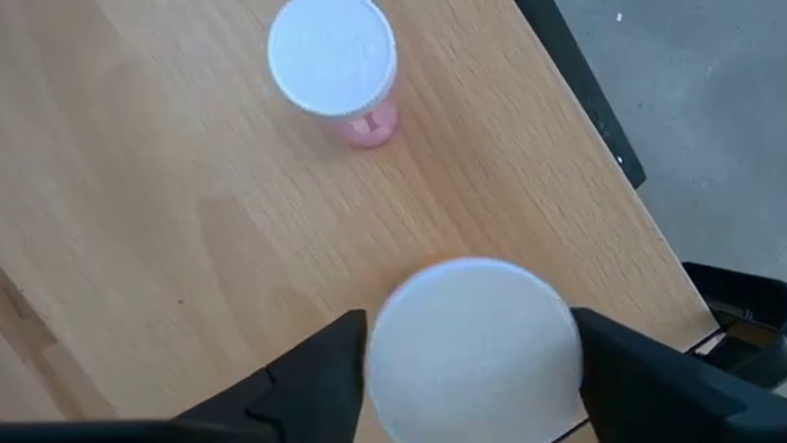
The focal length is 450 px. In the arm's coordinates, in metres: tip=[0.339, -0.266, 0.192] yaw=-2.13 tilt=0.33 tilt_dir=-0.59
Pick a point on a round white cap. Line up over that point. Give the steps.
Round white cap: pixel (473, 362)
Going straight down, the gripper lands at: (476, 326)
Gap right in the image ≈ -0.003 m
Gap up in the image ≈ -0.004 m
Image right, in the arm's axes = (cos(yaw), sin(yaw)) = (cos(-2.13), sin(-2.13)) = (-0.531, -0.848)
Image up, in the arm's axes = (-sin(yaw), cos(yaw)) = (0.848, -0.531)
Move = gap right × image right + gap up × image up = -0.003 × (-0.531, -0.848) + (-0.004) × (0.848, -0.531) = (-0.002, 0.005) m
Target = tip + move = (0.339, -0.266) + (-0.002, 0.005) = (0.337, -0.261) m
Distance to move = √((-0.002)² + 0.005²) = 0.005 m
Already lined up (within 0.02 m)? 0.005 < 0.02, so yes
